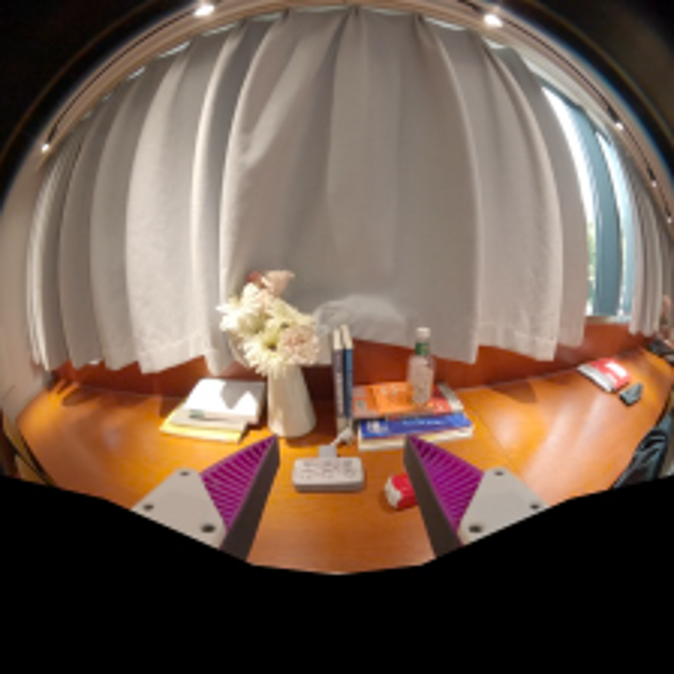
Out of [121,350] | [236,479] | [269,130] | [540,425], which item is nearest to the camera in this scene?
[236,479]

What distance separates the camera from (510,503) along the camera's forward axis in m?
0.065

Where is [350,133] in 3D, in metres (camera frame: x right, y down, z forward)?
(0.032, -0.512, 0.518)

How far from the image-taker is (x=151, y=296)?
56.5 centimetres

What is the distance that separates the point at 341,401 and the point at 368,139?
65.7cm

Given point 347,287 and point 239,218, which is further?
point 347,287

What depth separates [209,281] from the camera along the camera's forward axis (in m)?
0.528

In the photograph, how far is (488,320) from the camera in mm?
691

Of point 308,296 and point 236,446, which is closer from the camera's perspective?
point 236,446

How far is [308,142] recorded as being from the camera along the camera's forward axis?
537 millimetres

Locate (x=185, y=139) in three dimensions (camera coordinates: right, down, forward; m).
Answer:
(-0.442, -0.568, 0.488)

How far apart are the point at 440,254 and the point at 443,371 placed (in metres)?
0.364

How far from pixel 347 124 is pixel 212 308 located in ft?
1.868

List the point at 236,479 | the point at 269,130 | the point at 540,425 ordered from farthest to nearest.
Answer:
the point at 540,425, the point at 269,130, the point at 236,479

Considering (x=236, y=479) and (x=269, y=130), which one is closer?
(x=236, y=479)

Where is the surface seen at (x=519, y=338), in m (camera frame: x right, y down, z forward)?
(0.526, 0.007, 0.631)

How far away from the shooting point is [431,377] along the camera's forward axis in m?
0.603

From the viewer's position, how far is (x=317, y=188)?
584 mm

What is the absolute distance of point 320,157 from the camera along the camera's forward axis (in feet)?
1.810

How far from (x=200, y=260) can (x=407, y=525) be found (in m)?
0.676

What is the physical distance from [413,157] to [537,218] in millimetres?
378

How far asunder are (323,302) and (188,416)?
1.687ft

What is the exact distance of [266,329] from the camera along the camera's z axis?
20.40 inches
